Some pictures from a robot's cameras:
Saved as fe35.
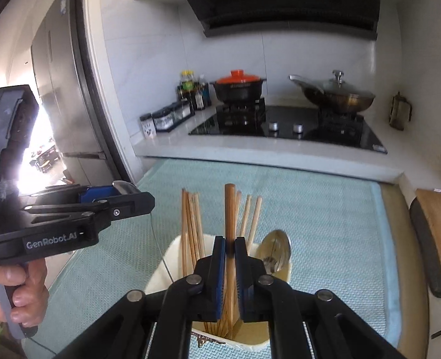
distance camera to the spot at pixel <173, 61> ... 91.4 centimeters.
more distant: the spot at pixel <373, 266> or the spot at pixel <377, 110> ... The spot at pixel <377, 110>.
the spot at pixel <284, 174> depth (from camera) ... 53.6 centimeters.
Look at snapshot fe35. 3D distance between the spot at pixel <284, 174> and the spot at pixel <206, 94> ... 75.0 centimeters.
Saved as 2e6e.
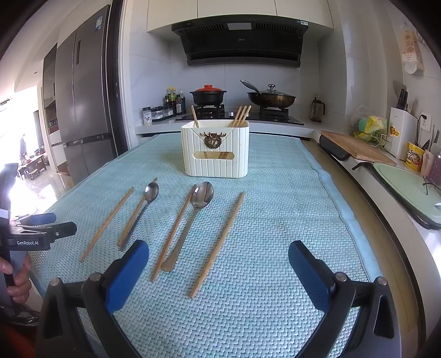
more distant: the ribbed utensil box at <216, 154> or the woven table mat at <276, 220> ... The ribbed utensil box.
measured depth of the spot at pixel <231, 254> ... 22.0 centimeters.
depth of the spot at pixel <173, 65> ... 113.6 centimeters.
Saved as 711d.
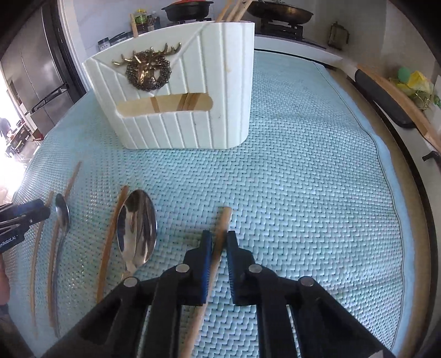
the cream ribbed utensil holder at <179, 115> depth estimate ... 13.4 centimeters.
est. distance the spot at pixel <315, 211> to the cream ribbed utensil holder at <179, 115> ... 14.5 centimeters.
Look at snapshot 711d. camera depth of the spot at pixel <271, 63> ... 32.4 centimeters.
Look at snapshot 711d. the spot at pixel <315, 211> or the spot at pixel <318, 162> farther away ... The spot at pixel <318, 162>.
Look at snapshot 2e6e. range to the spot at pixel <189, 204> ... 32.4 centimeters.
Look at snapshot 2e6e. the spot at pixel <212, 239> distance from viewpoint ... 24.7 centimeters.
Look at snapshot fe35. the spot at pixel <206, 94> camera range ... 104.5 centimeters.
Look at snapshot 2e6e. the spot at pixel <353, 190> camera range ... 34.6 centimeters.
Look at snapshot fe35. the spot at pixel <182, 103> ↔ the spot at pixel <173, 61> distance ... 28.8 centimeters.
